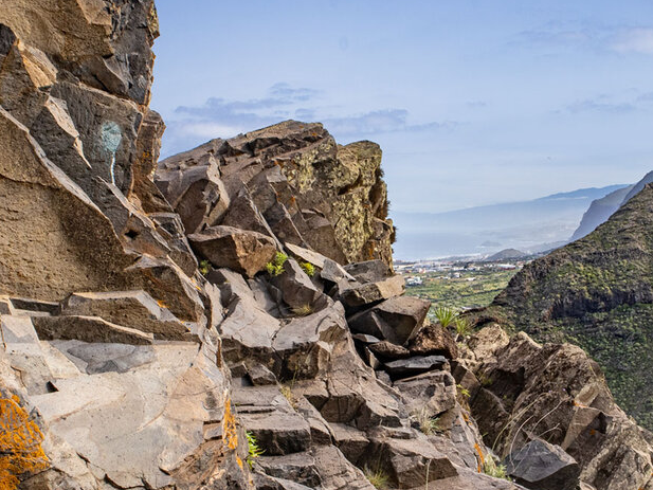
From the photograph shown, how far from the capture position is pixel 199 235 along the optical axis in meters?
17.0

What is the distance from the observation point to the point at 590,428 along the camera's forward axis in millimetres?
19696

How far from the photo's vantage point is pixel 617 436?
19239 millimetres

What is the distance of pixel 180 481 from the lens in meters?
7.59

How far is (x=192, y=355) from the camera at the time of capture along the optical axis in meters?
9.78

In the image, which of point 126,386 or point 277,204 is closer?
point 126,386

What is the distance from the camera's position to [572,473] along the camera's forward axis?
16.2m

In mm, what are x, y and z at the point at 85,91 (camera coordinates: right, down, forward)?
(-3702, -2396, 12130)

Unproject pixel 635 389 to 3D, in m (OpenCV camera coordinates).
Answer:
(26.96, 12.62, 65.12)

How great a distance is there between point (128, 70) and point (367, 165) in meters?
10.6

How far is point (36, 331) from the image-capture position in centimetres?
939

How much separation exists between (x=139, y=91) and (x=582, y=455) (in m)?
13.6

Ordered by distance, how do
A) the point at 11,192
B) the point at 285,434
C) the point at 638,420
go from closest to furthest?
1. the point at 11,192
2. the point at 285,434
3. the point at 638,420

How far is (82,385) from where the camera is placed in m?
8.19

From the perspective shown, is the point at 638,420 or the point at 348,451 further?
the point at 638,420

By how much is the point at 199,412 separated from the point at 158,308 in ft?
7.98

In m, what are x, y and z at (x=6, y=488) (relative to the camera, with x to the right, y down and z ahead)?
(-2.42, 1.85, 6.26)

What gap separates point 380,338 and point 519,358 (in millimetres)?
6296

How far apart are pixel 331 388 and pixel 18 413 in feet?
27.7

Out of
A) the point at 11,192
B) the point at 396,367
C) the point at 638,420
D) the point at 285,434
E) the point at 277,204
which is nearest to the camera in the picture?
the point at 11,192

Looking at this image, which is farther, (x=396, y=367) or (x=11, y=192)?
(x=396, y=367)

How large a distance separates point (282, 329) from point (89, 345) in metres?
6.11

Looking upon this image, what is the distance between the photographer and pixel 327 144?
23.6 meters
